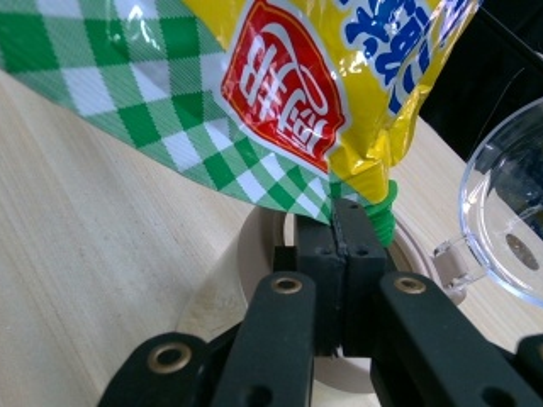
Between the point at (x=233, y=177) and the point at (x=537, y=126), the lens is nearest to the point at (x=233, y=177).
The point at (x=233, y=177) and the point at (x=92, y=143) are 0.181 m apart.
From where the picture was taken, the point at (x=33, y=209) is about 0.185 m away.
Measured from the camera, the point at (x=61, y=338) is 0.156 m away.
From the viewpoint of this photo, the point at (x=526, y=155) is 0.137 m away.
The segment joining the point at (x=61, y=338) and the point at (x=33, y=209) has a length of 0.067 m.
